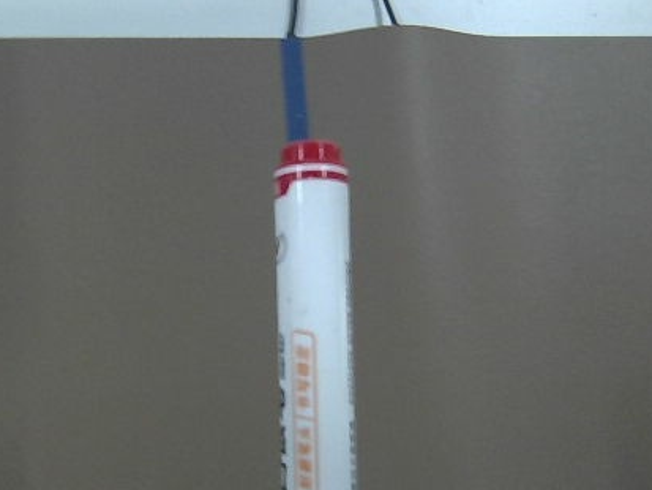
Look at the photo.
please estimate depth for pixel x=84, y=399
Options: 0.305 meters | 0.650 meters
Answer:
0.305 meters
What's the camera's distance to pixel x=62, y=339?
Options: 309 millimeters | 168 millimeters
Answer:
309 millimeters
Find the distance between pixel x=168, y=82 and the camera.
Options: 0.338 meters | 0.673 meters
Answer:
0.338 meters
